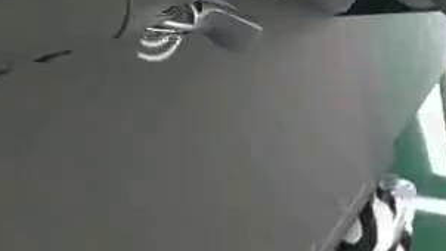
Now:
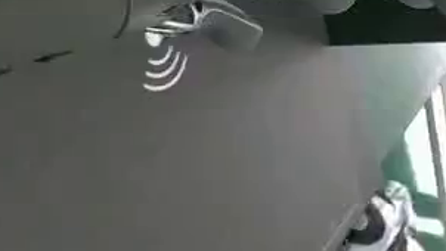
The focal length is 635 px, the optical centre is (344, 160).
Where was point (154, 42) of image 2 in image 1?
hidden
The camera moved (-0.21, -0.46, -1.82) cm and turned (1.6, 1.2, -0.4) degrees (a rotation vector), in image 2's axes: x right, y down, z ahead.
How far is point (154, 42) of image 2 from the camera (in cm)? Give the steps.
Match in image 1: hidden, so can't triangulate
Depth by eye ≈ 30.5 cm
